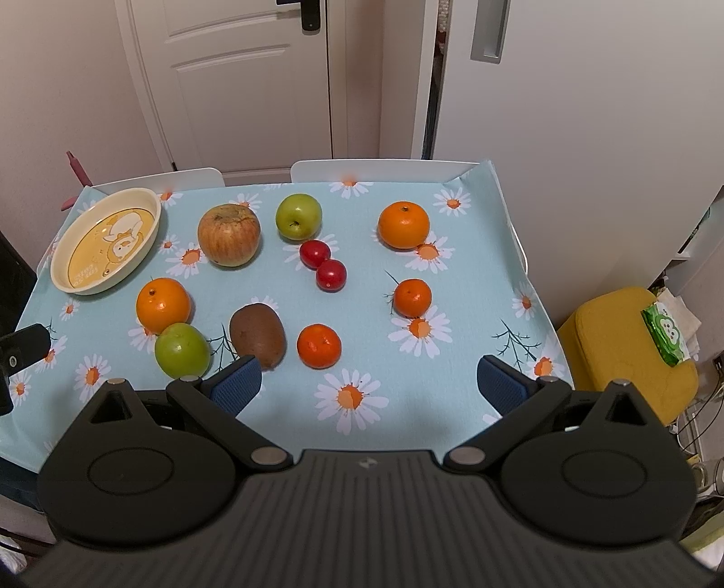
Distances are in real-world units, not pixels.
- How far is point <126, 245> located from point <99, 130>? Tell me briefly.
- Around 929 millimetres, point to point.
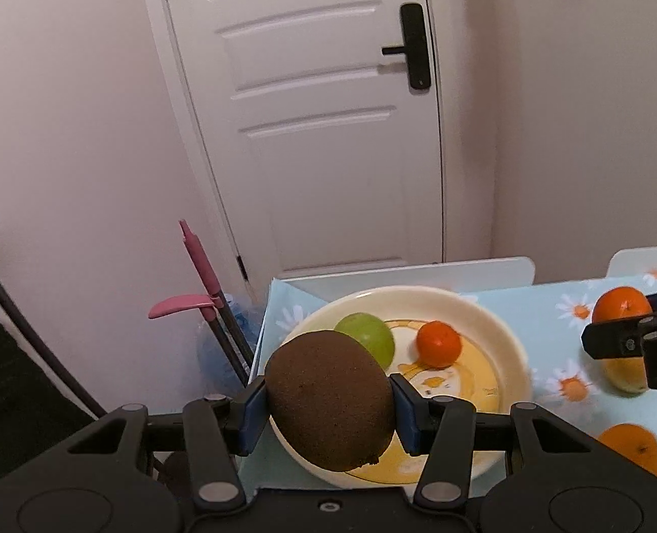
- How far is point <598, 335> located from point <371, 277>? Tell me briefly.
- Around 244 millimetres, point to point.
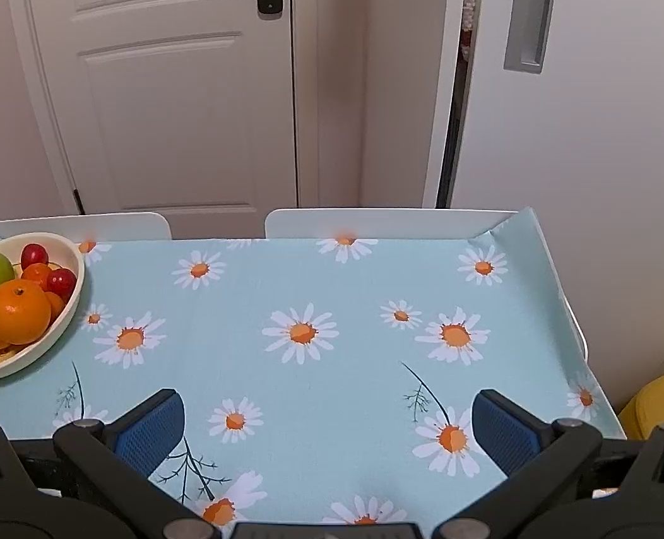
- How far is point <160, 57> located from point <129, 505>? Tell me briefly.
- Around 1344 millimetres, point to point.
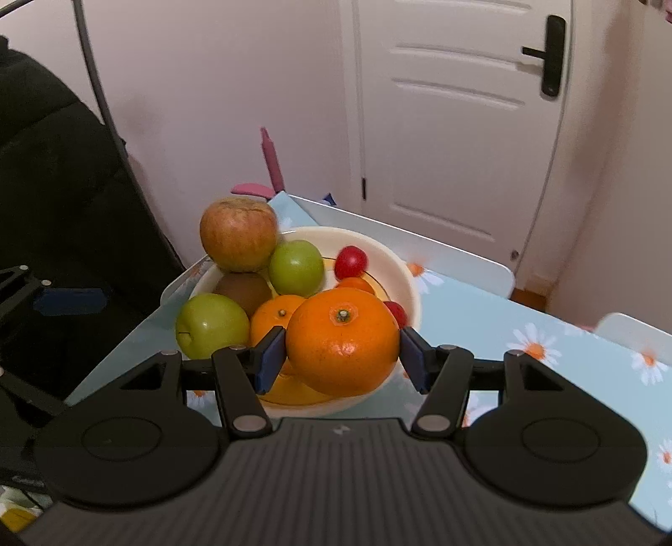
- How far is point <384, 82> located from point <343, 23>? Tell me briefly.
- Around 294 millimetres, point to point.
